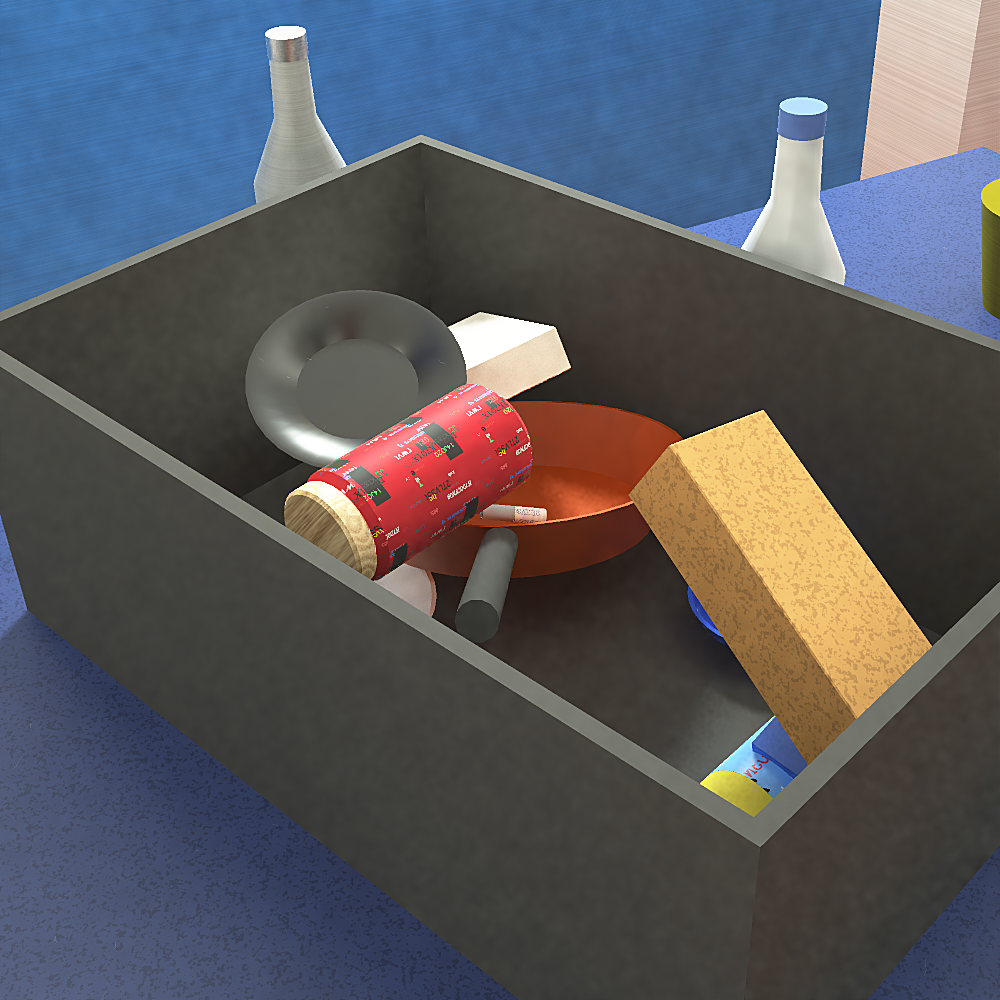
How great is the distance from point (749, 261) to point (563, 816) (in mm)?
436

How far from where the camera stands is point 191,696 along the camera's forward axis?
0.894m

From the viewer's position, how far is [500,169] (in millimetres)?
1077

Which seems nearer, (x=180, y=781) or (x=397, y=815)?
(x=397, y=815)

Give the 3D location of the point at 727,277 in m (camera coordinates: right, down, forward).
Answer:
(0.148, -0.145, 0.968)

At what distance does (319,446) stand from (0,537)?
1.042 feet

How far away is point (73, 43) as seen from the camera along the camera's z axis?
1312 millimetres

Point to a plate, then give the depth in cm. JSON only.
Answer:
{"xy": [348, 371], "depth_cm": 96.7}

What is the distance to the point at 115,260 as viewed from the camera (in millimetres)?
1436

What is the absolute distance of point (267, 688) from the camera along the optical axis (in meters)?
0.812

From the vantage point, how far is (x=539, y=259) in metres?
1.088

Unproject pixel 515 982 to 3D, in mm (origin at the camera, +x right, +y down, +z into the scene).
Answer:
(8, 247, 761)

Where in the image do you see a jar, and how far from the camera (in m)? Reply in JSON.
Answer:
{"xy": [414, 481], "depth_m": 0.827}

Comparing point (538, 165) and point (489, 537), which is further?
point (538, 165)

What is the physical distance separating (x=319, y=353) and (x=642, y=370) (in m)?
0.238

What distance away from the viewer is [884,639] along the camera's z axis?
2.502 ft

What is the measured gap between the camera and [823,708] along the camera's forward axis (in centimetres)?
74.6

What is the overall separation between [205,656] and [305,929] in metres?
0.163
